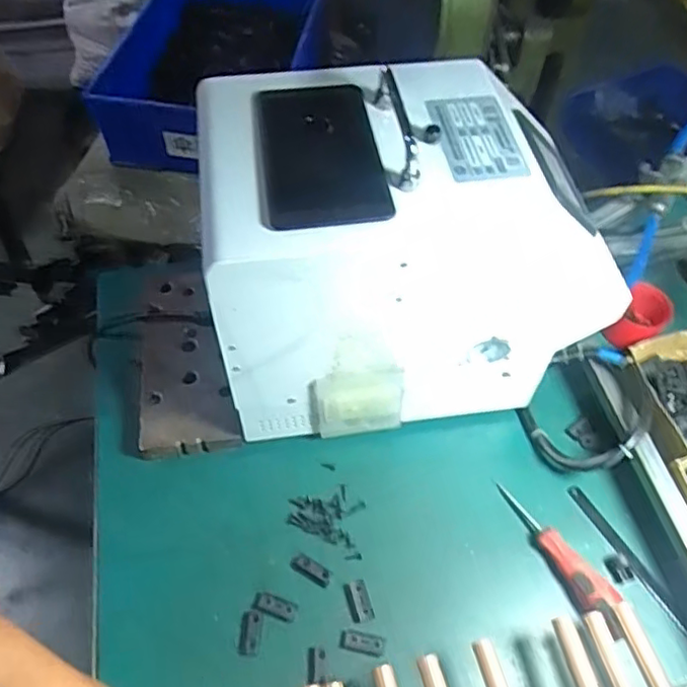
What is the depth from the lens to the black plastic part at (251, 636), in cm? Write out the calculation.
Opposite edges: (253, 609), (247, 656)
Real size parallel to the image plane ~ 4.1 cm
Size in the image = sqrt((253 - 247)**2 + (656 - 609)**2) = 47 px
Focal length ~ 640 px
Distance = focal length * real size / size in the image = 640 * 4.1 / 47 = 55.8 cm
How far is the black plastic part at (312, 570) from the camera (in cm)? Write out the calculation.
Opposite edges: (292, 558), (330, 581)
Real size parallel to the image plane ~ 4.0 cm
Size in the image = sqrt((330 - 292)**2 + (581 - 558)**2) = 44 px
Distance = focal length * real size / size in the image = 640 * 4.0 / 44 = 58.2 cm
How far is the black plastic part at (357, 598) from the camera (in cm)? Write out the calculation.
Opposite edges: (352, 580), (365, 622)
Real size parallel to the image plane ~ 3.9 cm
Size in the image = sqrt((365 - 352)**2 + (622 - 580)**2) = 44 px
Distance = focal length * real size / size in the image = 640 * 3.9 / 44 = 56.7 cm
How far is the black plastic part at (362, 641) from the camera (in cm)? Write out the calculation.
Opposite edges: (340, 637), (384, 648)
Real size parallel to the image plane ~ 3.9 cm
Size in the image = sqrt((384 - 340)**2 + (648 - 637)**2) = 45 px
Distance = focal length * real size / size in the image = 640 * 3.9 / 45 = 55.5 cm
